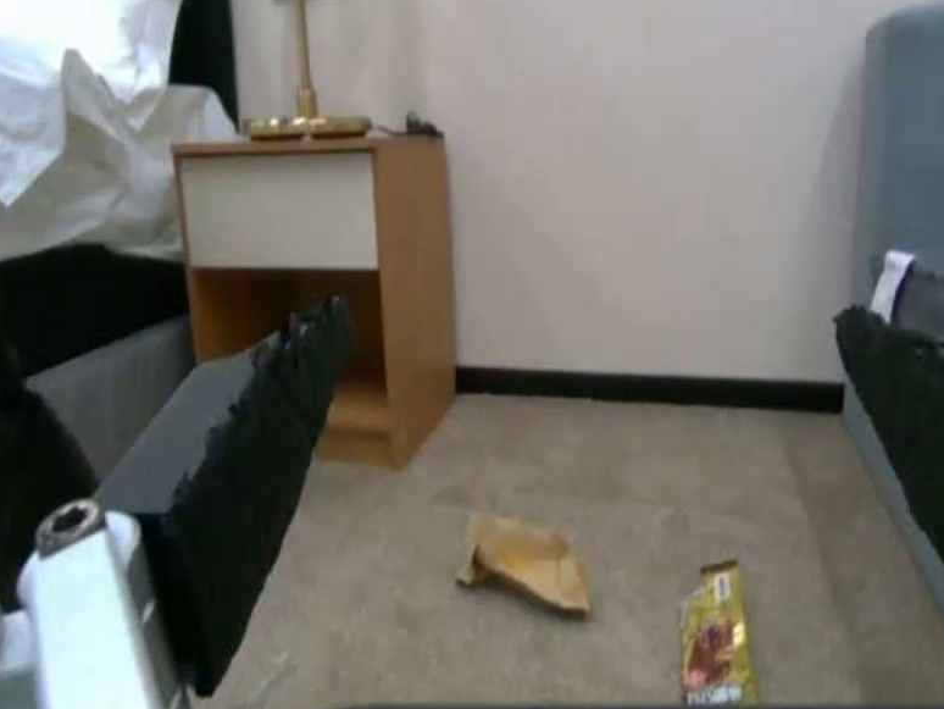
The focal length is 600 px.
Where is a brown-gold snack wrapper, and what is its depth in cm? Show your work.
Location: (716, 659)
Opposite edges: (681, 641), (746, 632)
Apparent size = sqrt((746 - 681)^2 + (641 - 632)^2) = 66 px
Physical size ≈ 7.5 cm
Depth = focal length * physical size / apparent size = 600 * 7.5 / 66 = 68.2 cm
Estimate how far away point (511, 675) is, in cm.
66.3
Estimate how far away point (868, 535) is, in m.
0.863
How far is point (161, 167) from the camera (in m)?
1.104
